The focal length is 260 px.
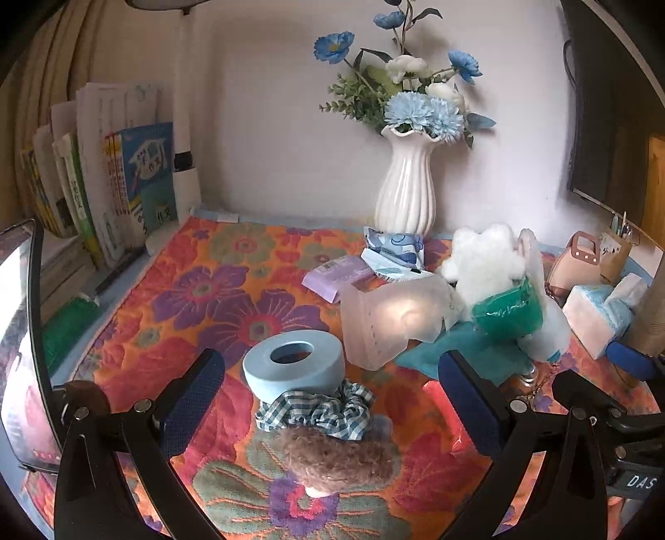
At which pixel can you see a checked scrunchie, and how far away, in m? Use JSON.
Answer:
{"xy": [316, 409], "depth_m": 0.122}

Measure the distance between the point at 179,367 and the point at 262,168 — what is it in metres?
0.367

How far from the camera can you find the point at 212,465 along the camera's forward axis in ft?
0.368

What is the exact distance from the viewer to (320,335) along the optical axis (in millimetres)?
177

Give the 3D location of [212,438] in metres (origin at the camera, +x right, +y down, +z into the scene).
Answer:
(-0.075, 0.103, 0.128)

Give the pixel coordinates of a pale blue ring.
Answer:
(295, 364)

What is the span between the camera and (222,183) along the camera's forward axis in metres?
0.435

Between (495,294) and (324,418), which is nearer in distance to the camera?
(324,418)

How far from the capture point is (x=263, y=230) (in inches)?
15.01

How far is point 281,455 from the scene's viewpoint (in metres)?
0.126

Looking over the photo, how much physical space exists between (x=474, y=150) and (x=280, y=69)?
37.6cm

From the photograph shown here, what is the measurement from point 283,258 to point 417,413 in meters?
0.242

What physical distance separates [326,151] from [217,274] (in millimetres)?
275

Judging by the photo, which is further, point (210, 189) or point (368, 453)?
point (210, 189)

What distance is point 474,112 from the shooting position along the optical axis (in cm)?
33.8

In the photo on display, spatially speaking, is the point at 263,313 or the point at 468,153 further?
the point at 468,153

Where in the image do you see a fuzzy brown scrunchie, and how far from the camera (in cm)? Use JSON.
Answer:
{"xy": [337, 457], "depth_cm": 9.6}

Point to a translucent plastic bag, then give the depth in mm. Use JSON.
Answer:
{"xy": [391, 316], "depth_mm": 192}

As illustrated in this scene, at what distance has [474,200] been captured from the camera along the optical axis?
432mm

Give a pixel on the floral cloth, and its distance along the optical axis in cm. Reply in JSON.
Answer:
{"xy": [200, 299], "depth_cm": 24.7}

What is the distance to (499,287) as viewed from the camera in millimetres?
181

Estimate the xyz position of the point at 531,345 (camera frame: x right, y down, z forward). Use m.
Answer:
(0.175, 0.059, 0.164)
